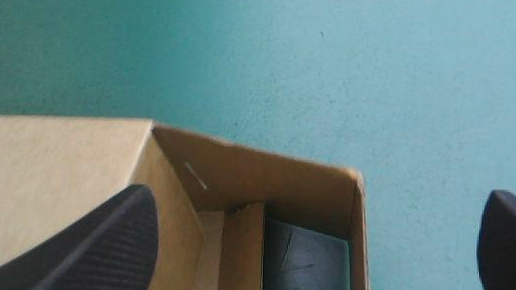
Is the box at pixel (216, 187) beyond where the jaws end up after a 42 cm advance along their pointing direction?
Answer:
no
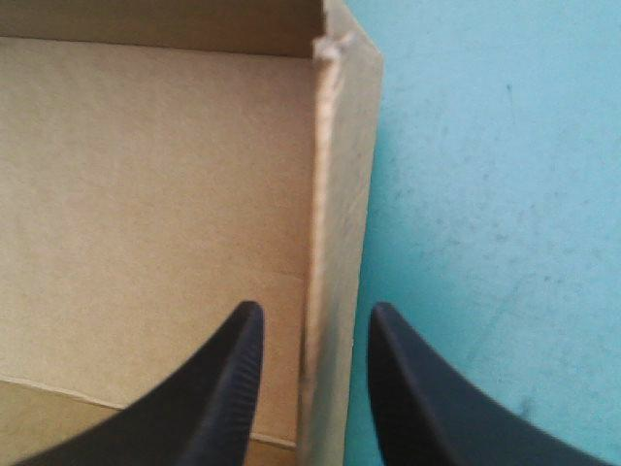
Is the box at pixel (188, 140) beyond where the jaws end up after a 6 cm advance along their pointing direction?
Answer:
yes
